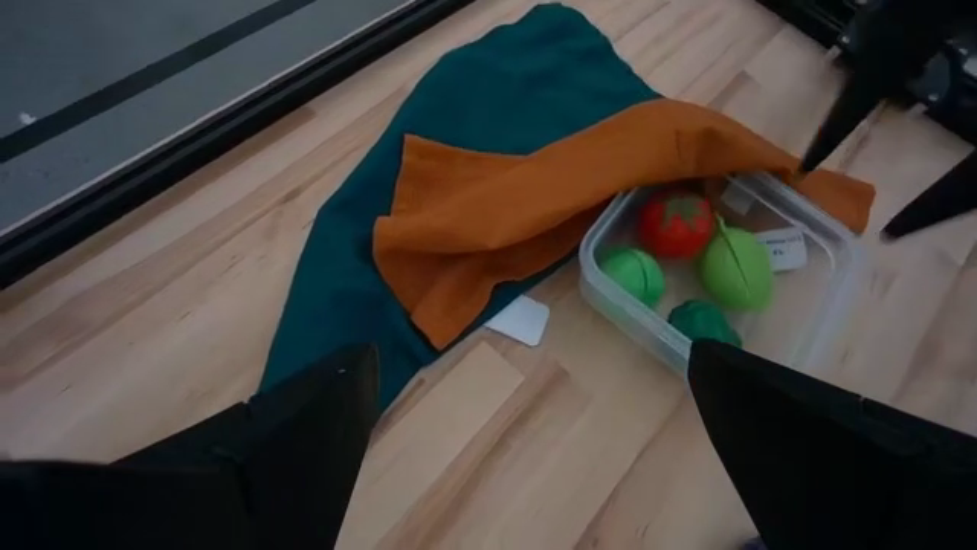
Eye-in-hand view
the small white card at (x=521, y=320) width estimate ... 0.033 meters
the red tomato at (x=677, y=228)_width ... 0.055 meters
larger camera distance the small white card at (x=521, y=320) or the teal cloth at (x=524, y=86) ... The teal cloth
true distance the red tomato at (x=677, y=228) to the teal cloth at (x=524, y=86) ... 0.201 meters
